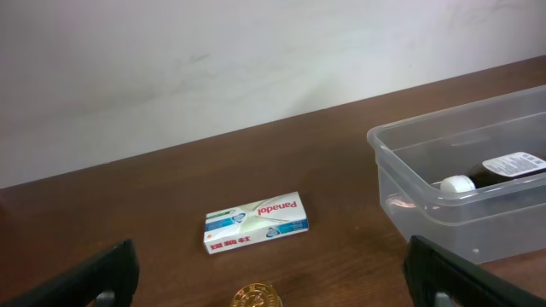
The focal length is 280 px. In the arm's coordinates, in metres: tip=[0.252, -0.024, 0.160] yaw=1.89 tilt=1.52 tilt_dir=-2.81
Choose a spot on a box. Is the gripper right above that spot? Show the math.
Box: pixel (255, 223)
Where the gripper would land: below the image
Gap right in the image ≈ -0.050 m
Gap up in the image ≈ 0.176 m
Image right, in the arm's axes = (cos(yaw), sin(yaw)) = (cos(1.89), sin(1.89)) = (-0.314, 0.949)
Image up, in the arm's axes = (-sin(yaw), cos(yaw)) = (-0.949, -0.314)
Move = gap right · image right + gap up · image up = -0.050 · (-0.314, 0.949) + 0.176 · (-0.949, -0.314) = (-0.151, -0.103) m
New position = tip + move = (0.252, -0.024) + (-0.151, -0.103) = (0.101, -0.127) m
Distance to move = √((-0.151)² + (-0.103)²) = 0.183 m
Lined up (within 0.02 m)? 0.183 ≥ 0.02, so no
